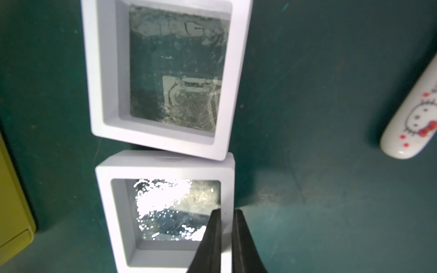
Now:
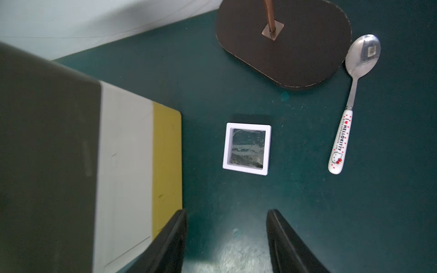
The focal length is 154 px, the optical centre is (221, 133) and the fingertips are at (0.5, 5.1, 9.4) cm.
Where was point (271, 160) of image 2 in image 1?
[239, 116]
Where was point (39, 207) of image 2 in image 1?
out of view
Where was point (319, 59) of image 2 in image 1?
out of view
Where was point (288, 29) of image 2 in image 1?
out of view
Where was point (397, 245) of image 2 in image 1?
out of view
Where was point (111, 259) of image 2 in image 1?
out of view
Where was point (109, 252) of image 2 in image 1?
out of view
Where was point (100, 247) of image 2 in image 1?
out of view
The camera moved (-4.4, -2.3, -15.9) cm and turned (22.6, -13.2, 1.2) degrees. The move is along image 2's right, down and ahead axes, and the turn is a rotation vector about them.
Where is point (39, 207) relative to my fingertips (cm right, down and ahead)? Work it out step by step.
Match in image 1: out of view, so can't triangulate
Depth by eye ≈ 10.8 cm
Right of the camera ≈ -12.8 cm
Down from the camera ≈ 4.8 cm
From the fingertips = (right, down, depth) − fingertips = (-12.8, 4.8, 10.8) − (0.5, 5.1, 9.4) = (-13.3, -0.3, 1.4) cm
Between the fingers? no
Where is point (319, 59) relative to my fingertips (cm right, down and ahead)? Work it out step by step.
Match in image 1: out of view, so can't triangulate
Depth by eye ≈ 21.4 cm
Right of the camera ≈ 13.8 cm
Down from the camera ≈ -9.7 cm
From the fingertips = (right, down, depth) − fingertips = (13.8, -9.7, 21.4) − (0.5, 5.1, 9.4) = (13.3, -14.8, 12.0) cm
Between the fingers? no
